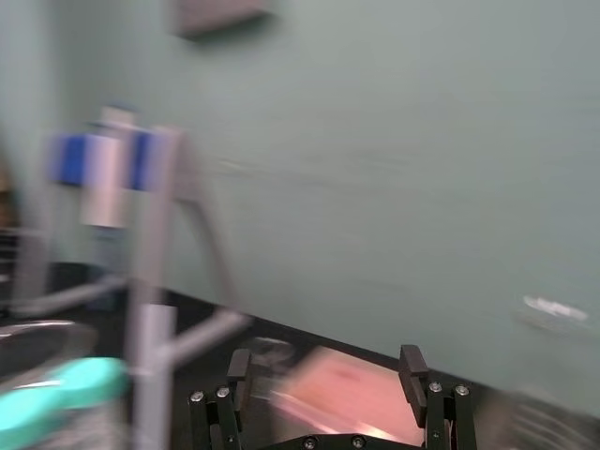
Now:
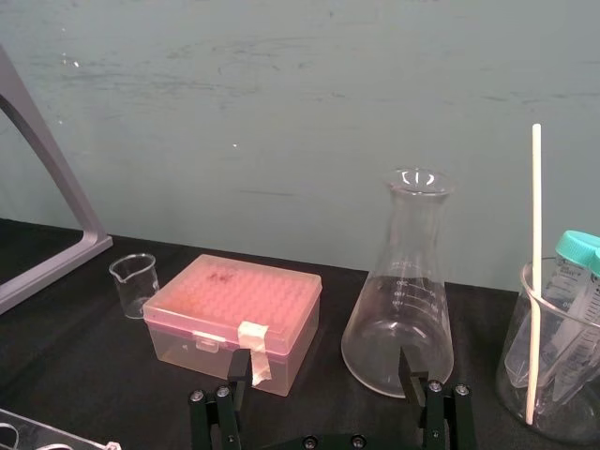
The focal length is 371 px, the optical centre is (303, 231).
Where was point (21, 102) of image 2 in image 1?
[203, 206]
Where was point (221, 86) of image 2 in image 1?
[349, 186]
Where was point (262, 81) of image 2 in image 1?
[387, 183]
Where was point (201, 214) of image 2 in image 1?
[317, 297]
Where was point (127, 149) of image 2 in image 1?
[262, 233]
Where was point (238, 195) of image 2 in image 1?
[355, 284]
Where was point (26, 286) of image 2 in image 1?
[180, 351]
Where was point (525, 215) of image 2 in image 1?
out of view
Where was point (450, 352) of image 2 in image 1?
out of view
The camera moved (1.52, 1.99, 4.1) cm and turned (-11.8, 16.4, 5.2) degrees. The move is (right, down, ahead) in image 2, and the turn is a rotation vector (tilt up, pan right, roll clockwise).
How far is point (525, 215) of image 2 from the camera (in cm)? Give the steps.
Same point in image 1: out of view, so can't triangulate
Estimated depth ~ 58.9 cm
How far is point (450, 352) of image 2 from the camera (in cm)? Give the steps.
Same point in image 1: out of view, so can't triangulate
Estimated depth ~ 26.7 cm
